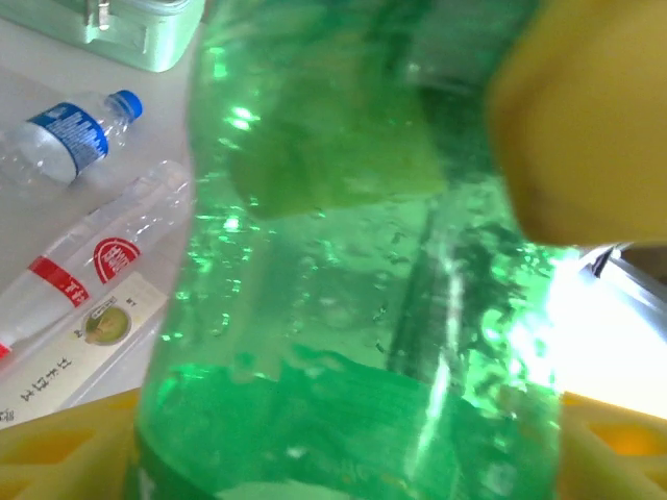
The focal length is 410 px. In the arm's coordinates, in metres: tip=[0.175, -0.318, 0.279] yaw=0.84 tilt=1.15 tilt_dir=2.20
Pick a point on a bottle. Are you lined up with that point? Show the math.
Bottle: pixel (45, 153)
Going straight down, the gripper lands: below the picture
Gap right in the picture ≈ -0.170 m
Gap up in the picture ≈ 0.237 m
Picture right, in the arm's axes = (cos(yaw), sin(yaw)) = (cos(0.84), sin(0.84)) = (0.667, 0.745)
Picture up, in the arm's axes = (-sin(yaw), cos(yaw)) = (-0.745, 0.667)
Move = gap right × picture right + gap up × picture up = -0.170 × (0.667, 0.745) + 0.237 × (-0.745, 0.667) = (-0.290, 0.031) m
Goal = tip + move = (0.175, -0.318) + (-0.290, 0.031) = (-0.115, -0.287) m
Distance to move = √((-0.290)² + 0.031²) = 0.292 m
Lined up (within 0.02 m)? 0.292 ≥ 0.02, so no
